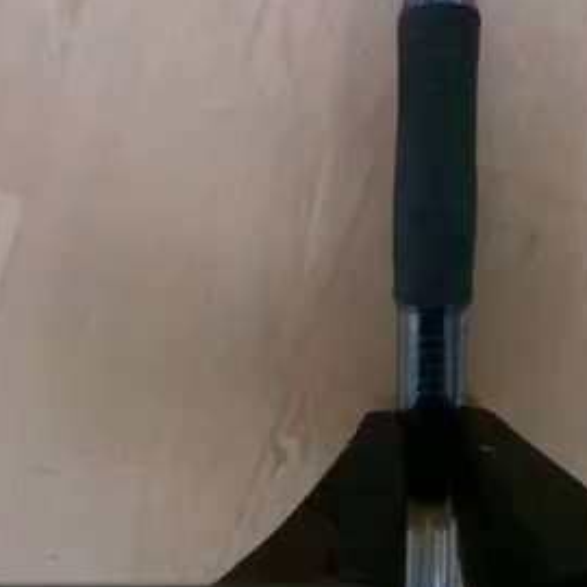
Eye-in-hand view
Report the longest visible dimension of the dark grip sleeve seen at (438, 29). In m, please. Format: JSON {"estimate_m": 0.035}
